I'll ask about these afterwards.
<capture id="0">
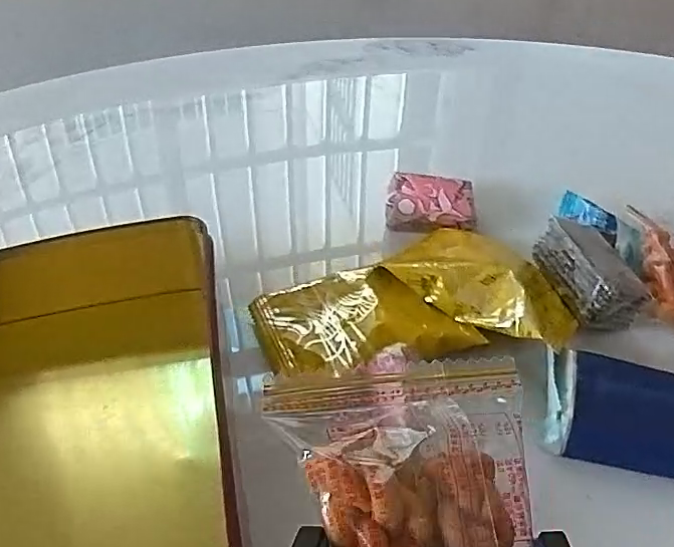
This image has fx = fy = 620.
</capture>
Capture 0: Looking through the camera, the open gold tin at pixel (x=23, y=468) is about 9.5 inches away.
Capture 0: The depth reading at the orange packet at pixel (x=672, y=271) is 12.0 inches.
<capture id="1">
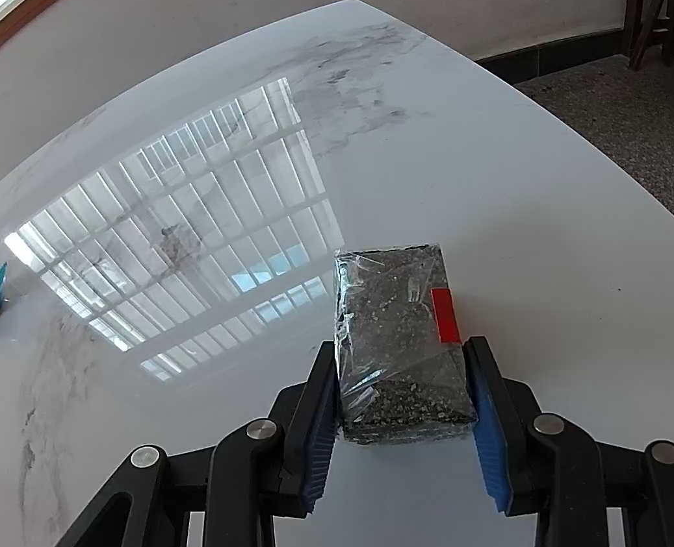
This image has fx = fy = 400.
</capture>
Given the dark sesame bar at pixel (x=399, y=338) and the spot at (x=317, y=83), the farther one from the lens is the spot at (x=317, y=83).
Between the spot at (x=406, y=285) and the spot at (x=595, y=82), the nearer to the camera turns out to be the spot at (x=406, y=285).
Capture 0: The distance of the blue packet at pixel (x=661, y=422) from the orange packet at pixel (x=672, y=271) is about 4.2 inches.
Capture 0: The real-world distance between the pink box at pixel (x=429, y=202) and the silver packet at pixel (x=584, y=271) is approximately 3.8 inches.
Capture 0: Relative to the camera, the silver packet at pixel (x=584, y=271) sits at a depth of 11.4 inches.
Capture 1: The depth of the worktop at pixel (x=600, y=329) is 4.5 inches.
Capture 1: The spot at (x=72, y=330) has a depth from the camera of 7.5 inches.
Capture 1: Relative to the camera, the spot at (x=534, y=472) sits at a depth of 2.6 inches.
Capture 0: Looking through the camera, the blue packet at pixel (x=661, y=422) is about 9.2 inches away.
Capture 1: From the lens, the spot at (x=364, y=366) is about 4.2 inches away.
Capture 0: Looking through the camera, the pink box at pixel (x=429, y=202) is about 13.6 inches away.
